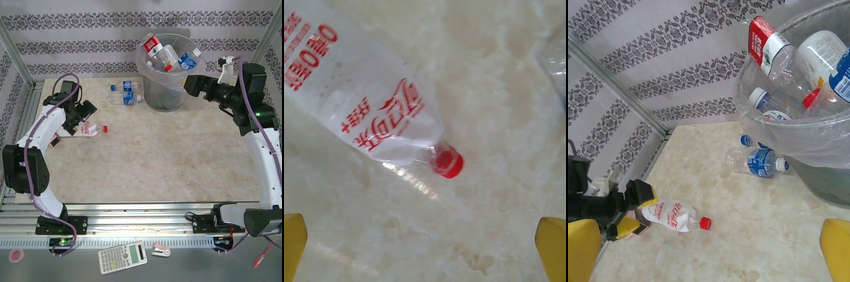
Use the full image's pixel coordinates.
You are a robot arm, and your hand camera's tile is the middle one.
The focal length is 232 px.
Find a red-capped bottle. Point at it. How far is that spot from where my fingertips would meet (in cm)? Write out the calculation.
Where the fingertips would meet: at (421, 227), depth ≈ 9.4 cm
Red-capped bottle: at (370, 111), depth ≈ 16.6 cm
Ahead = object depth − fingertip depth = 16.6 − 9.4 = 7.2 cm
Right of the fingertips ≈ -3.6 cm
Down from the fingertips ≈ -5.6 cm
Total distance = √(ahead² + right² + down²) = √(7.2² + (-3.6)² + (-5.6)²) = 9.8 cm
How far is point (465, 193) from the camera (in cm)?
27.0
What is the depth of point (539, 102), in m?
0.280
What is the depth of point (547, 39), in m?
0.264
